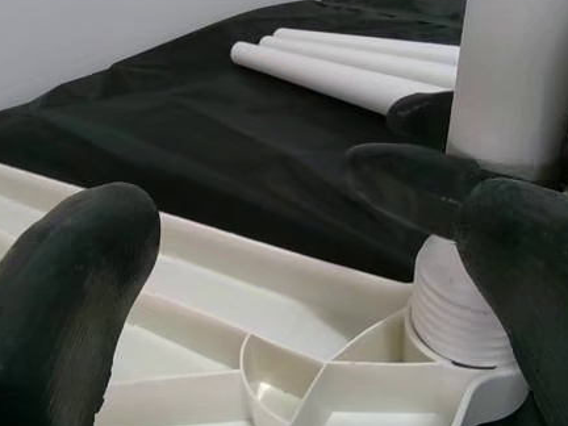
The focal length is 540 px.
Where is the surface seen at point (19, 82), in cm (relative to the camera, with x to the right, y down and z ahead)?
(-26.2, -13.0, 50.4)

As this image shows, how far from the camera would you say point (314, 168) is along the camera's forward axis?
0.384 metres

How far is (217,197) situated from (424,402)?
7.62 inches

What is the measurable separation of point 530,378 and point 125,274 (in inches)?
2.50

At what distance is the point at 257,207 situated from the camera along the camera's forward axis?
0.349 metres

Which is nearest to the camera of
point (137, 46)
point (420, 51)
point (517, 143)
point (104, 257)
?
point (104, 257)

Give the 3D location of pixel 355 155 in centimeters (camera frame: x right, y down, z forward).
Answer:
(2.9, -2.4, 21.3)

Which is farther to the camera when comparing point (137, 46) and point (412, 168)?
point (137, 46)

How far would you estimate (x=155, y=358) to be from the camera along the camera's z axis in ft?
0.815

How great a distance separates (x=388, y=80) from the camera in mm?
443

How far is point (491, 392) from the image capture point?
0.715ft

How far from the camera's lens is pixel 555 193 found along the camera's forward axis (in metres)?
0.086

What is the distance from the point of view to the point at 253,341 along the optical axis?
0.810ft

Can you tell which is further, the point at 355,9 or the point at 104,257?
the point at 355,9

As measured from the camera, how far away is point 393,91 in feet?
1.413

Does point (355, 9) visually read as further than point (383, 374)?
Yes

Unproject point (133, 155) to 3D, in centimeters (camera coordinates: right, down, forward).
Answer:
(-11.9, -4.6, 41.3)

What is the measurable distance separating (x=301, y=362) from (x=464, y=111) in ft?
0.415

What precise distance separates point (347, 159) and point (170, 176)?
0.201 meters

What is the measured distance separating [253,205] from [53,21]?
0.319m

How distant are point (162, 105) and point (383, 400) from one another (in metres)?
0.346

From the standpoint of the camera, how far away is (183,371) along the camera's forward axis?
0.794 feet

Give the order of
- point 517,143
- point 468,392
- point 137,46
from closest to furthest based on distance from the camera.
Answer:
point 517,143 < point 468,392 < point 137,46
